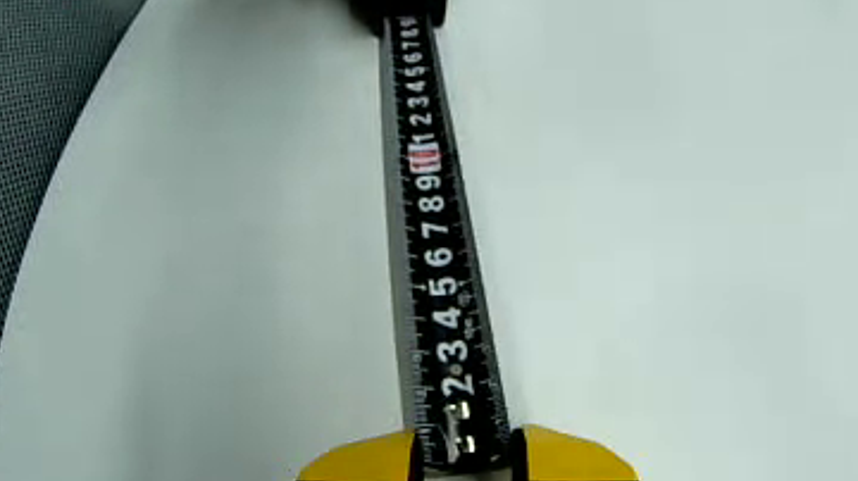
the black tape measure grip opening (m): 0.024
